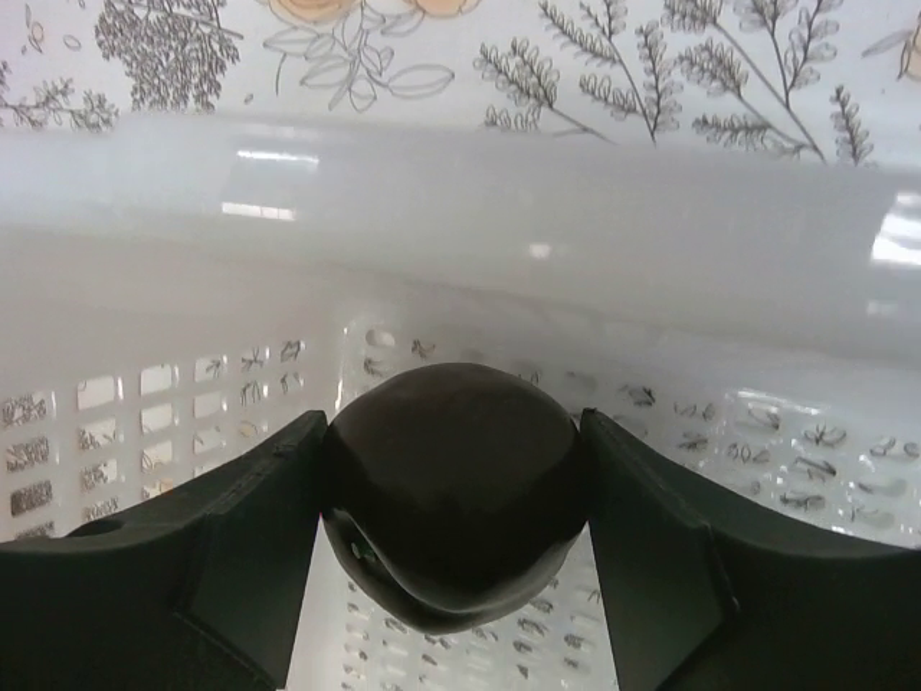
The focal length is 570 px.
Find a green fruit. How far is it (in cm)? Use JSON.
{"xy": [458, 468], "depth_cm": 11.6}
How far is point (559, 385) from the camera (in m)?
0.17
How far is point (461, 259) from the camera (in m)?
0.06
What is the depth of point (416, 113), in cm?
16.4
